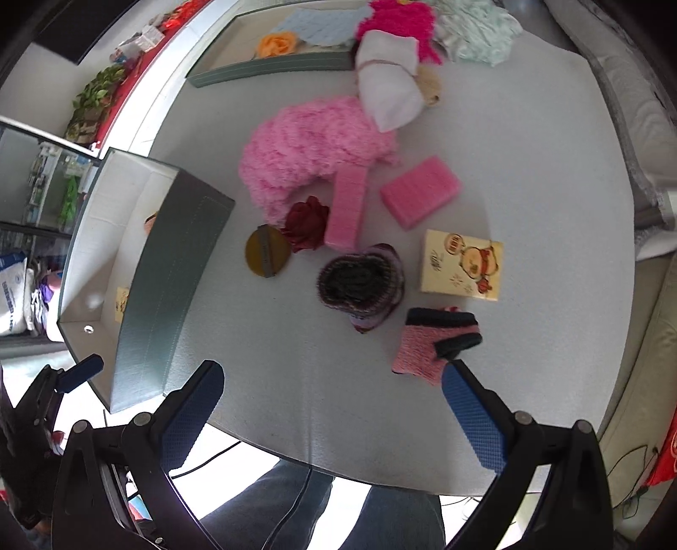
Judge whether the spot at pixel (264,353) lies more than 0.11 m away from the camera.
yep
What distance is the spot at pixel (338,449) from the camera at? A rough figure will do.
0.24 m
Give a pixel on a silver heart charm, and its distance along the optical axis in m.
There isn't a silver heart charm in this view.
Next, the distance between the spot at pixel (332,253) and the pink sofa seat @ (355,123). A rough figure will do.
I can't spot any pink sofa seat.
